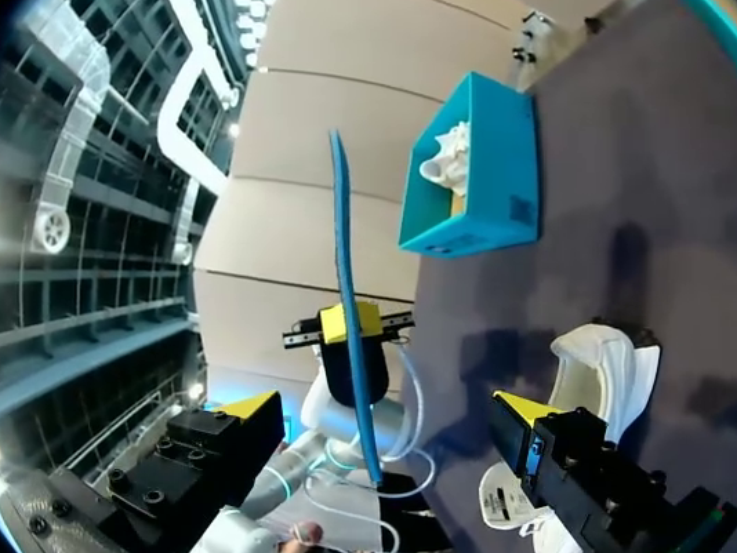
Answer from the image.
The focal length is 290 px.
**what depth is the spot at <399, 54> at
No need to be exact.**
The camera is 156 cm from the spot at <399, 54>.

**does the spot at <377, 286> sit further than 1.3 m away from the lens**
Yes

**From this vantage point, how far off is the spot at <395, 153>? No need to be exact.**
Roughly 187 cm.

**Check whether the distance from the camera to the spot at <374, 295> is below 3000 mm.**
Yes

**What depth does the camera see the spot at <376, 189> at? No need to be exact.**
Roughly 195 cm.

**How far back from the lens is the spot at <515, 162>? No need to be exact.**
The spot at <515, 162> sits about 41 cm away.

